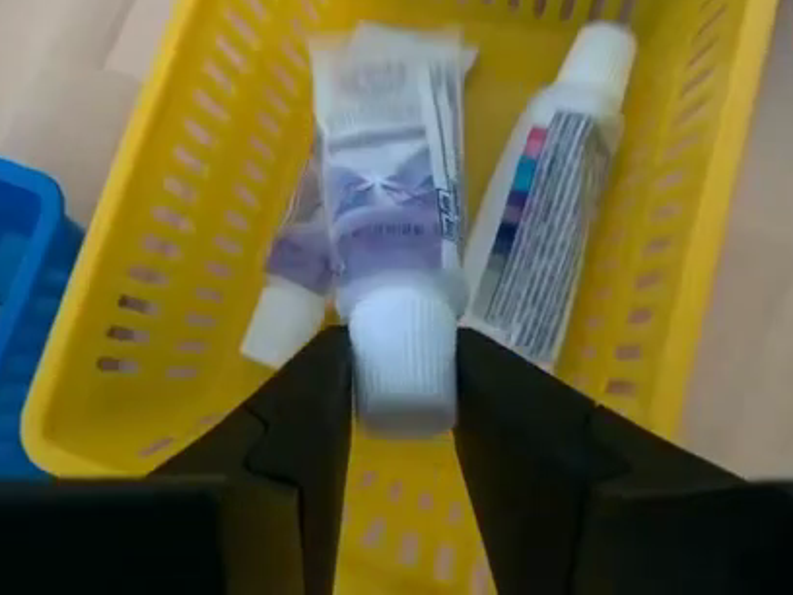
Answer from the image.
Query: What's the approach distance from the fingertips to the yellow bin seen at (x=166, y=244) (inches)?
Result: 1.5
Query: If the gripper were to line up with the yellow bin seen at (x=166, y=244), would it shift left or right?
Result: left
